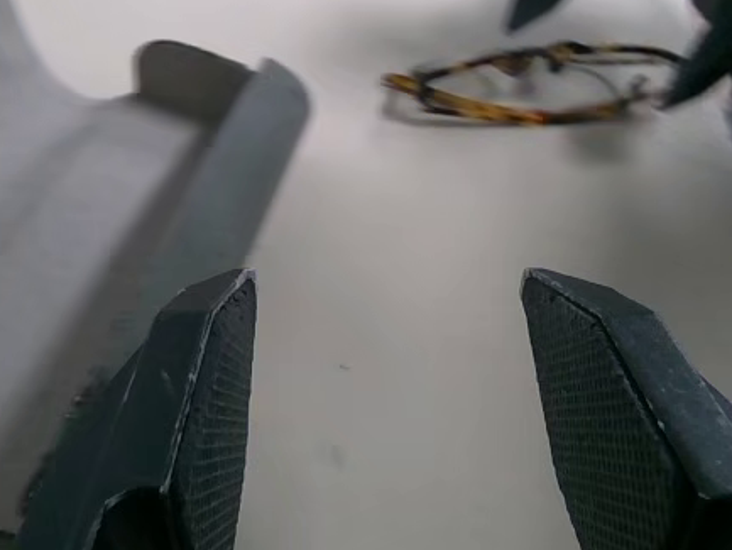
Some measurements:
Of the point at (60, 483) and the point at (102, 237), the one nearer the lens is the point at (60, 483).
Relative to the point at (261, 163), the point at (710, 2) is further back by 9.5cm.
Looking through the camera, the point at (557, 165) is about 24.6cm away.
By my estimate, the point at (63, 83) is 22.4cm from the camera.
